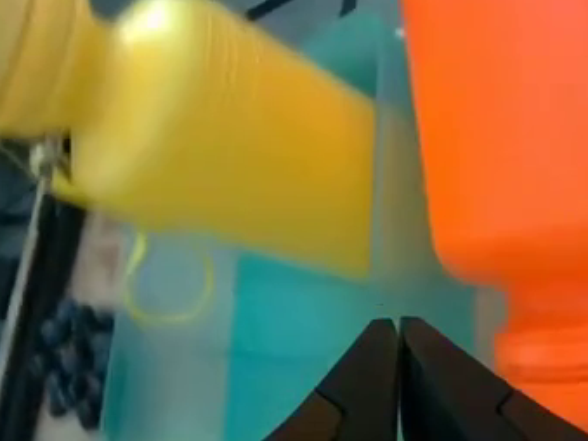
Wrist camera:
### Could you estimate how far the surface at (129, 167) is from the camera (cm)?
I'd estimate 15.2 centimeters.

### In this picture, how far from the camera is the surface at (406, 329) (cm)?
About 9.7 centimeters.

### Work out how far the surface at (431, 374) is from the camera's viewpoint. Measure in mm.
Estimated at 78 millimeters.

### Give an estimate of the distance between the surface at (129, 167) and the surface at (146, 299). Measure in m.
Somewhere around 0.305 meters.

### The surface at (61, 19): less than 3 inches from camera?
No

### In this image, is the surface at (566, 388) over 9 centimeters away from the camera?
Yes

